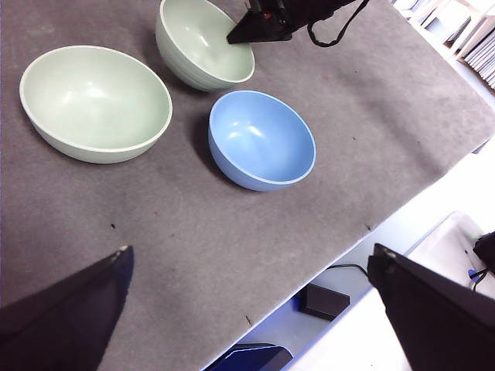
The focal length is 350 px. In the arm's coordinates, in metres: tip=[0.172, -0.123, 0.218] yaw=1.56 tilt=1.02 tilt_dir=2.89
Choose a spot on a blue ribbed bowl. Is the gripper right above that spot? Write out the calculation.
Blue ribbed bowl: at (261, 138)
Spot straight below the gripper: (159, 357)
Offset right in the picture ≈ 0.092 m
Offset up in the picture ≈ 0.274 m
Picture right, in the arm's axes = (cos(yaw), sin(yaw)) = (cos(1.56), sin(1.56)) = (0.011, 1.000)
Picture up, in the arm's axes = (-sin(yaw), cos(yaw)) = (-1.000, 0.011)
Move = offset right · picture right + offset up · picture up = 0.092 · (0.011, 1.000) + 0.274 · (-1.000, 0.011) = (-0.273, 0.095) m
New position = tip + move = (0.172, -0.123) + (-0.273, 0.095) = (-0.101, -0.028) m
Distance to move = √((-0.273)² + 0.095²) = 0.289 m
Lined up (within 0.02 m)? 0.289 ≥ 0.02, so no
